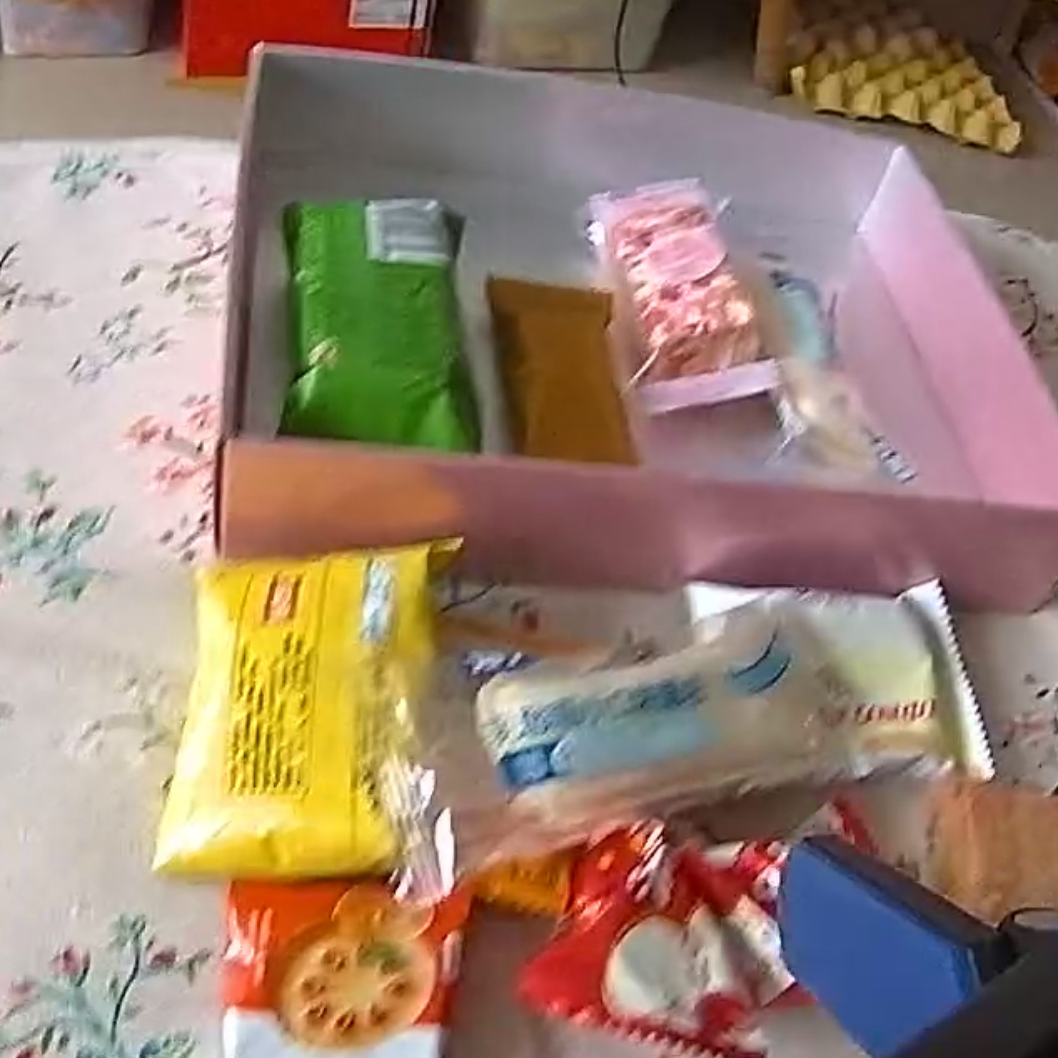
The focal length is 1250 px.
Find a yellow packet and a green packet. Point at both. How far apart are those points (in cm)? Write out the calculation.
Yellow packet: at (297, 713), depth ≈ 26.2 cm
Green packet: at (372, 329), depth ≈ 31.4 cm
Difference across the image ≈ 9.2 cm
Depth difference = 31.4 - 26.2 = 5.2 cm
Total distance = sqrt(difference across the image^2 + depth difference^2) = sqrt(9.2^2 + 5.2^2) = 10.6 cm
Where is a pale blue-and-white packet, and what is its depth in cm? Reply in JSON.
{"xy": [639, 721], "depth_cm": 26.2}
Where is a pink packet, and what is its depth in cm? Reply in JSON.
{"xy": [681, 287], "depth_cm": 37.0}
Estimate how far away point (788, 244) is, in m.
0.452
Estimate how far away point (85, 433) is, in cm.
34.2
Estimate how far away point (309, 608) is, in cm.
27.8
